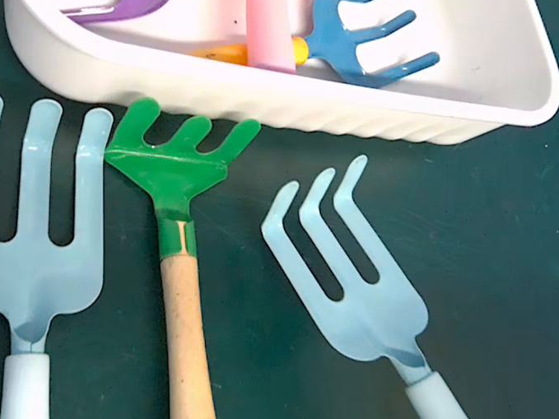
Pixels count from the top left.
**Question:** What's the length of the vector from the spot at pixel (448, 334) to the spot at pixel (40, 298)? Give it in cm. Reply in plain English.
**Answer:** Best guess: 24.2 centimeters.

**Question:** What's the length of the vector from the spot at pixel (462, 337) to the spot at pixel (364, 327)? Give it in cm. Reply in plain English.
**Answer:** Best guess: 9.8 centimeters.

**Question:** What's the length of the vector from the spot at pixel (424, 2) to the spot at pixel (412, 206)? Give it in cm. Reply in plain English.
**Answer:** Best guess: 15.8 centimeters.

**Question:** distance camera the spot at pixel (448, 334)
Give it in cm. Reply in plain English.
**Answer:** 36.3 centimeters.

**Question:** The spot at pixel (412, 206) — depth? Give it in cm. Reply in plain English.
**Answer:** Estimated at 37.6 centimeters.

